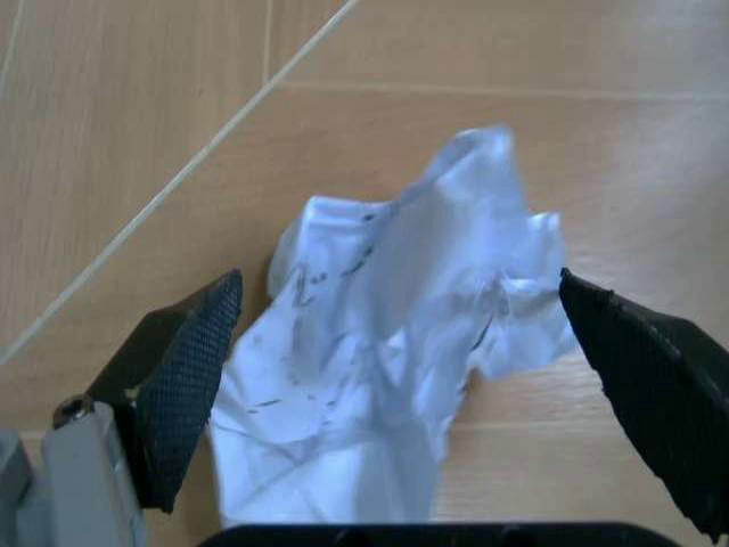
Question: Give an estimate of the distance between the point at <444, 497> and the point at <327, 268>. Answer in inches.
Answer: 3.7 inches

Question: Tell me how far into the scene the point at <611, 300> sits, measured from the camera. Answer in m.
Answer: 0.097 metres

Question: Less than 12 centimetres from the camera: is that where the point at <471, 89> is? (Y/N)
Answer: N

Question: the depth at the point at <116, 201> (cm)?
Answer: 18.6 centimetres

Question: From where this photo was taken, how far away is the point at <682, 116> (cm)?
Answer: 22.0 centimetres

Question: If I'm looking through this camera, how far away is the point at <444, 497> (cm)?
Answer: 16.5 centimetres

